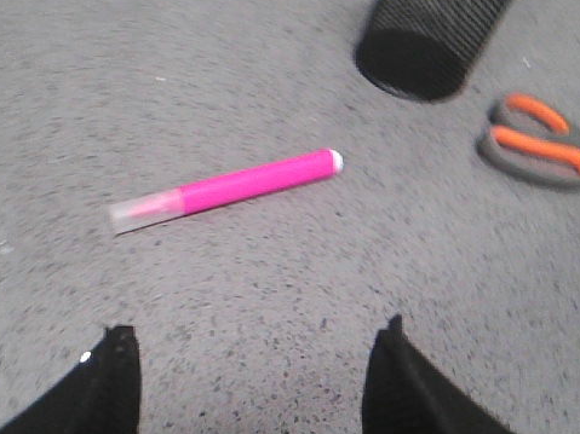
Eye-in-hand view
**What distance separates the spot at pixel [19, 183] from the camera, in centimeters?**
30.3cm

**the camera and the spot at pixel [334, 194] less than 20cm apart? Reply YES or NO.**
NO

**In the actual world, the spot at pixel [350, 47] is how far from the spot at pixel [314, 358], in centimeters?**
24.4cm

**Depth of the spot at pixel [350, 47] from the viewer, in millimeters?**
428mm

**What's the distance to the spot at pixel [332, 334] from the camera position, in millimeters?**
282mm

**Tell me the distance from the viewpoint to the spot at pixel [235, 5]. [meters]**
0.437m

